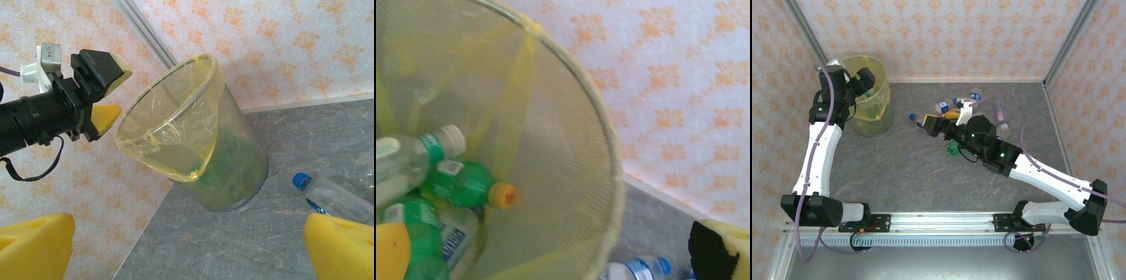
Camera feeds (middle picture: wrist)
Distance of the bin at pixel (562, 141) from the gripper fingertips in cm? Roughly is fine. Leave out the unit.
19

